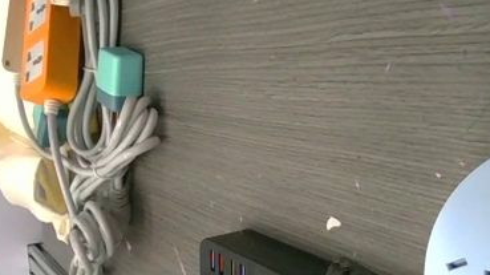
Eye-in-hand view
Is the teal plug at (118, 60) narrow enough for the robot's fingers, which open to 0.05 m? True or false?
True
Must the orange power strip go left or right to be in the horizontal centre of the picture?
Right
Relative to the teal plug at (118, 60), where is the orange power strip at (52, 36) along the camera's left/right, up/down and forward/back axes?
Left by 0.060 m, then up by 0.031 m, then forward by 0.043 m
